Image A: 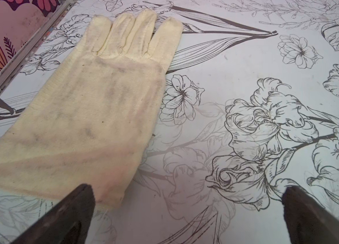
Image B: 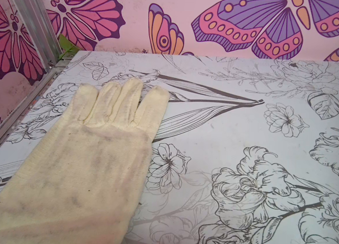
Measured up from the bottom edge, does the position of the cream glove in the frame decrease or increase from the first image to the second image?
decrease
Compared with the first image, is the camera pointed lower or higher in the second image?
higher
